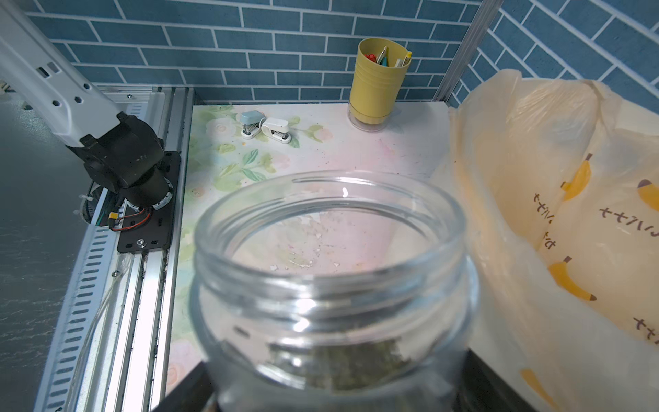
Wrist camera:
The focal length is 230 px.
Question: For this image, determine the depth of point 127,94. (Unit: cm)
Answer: 52.3 centimetres

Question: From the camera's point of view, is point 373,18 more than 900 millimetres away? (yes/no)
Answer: no

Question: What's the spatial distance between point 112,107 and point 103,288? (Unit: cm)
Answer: 23.8 centimetres

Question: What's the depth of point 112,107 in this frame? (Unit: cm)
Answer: 29.1 centimetres

